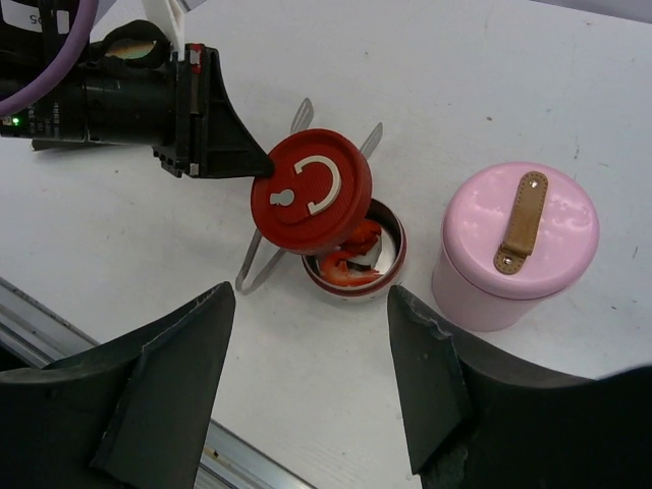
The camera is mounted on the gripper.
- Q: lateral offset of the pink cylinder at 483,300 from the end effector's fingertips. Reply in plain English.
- The lateral offset of the pink cylinder at 483,300 from the gripper fingertips is 13.2 centimetres right.
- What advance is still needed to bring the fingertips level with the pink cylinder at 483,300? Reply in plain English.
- The fingertips would come level with the pink cylinder at 483,300 after a forward move of 9.1 centimetres.
